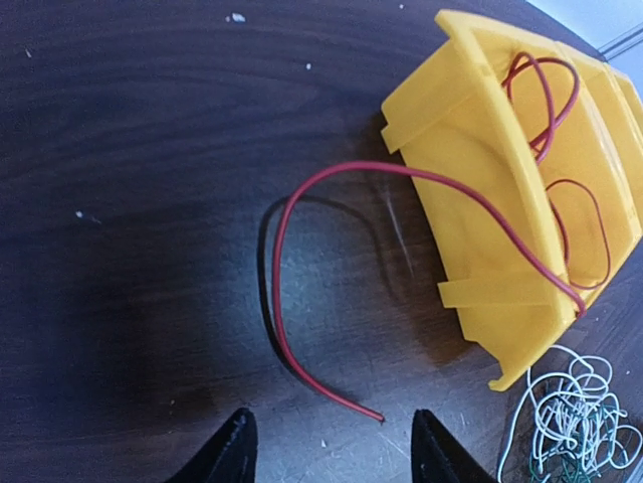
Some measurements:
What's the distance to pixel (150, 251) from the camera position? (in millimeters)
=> 130 mm.
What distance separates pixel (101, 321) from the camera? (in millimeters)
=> 117 mm.
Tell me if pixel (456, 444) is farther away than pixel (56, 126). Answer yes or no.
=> No.
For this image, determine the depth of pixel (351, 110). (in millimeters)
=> 181 mm.
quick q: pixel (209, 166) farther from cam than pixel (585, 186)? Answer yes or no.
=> No.
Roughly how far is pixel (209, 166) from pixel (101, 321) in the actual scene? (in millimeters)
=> 84 mm.
